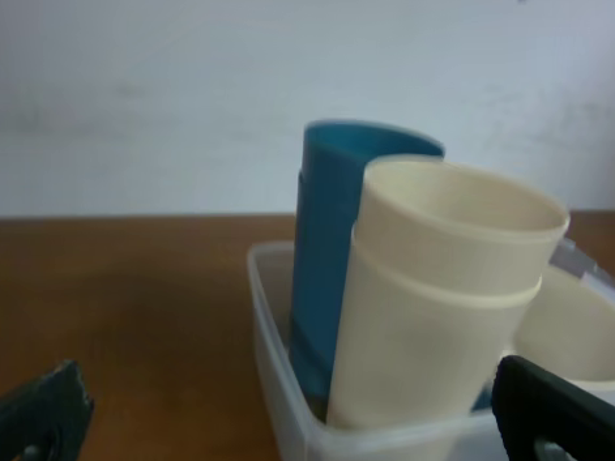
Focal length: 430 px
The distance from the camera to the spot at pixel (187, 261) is 50 cm.
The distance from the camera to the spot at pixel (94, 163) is 54 cm.
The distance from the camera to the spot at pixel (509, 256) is 17 cm.
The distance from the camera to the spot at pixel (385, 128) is 30 cm.
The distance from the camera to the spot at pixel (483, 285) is 17 cm.
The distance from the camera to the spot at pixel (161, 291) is 44 cm.
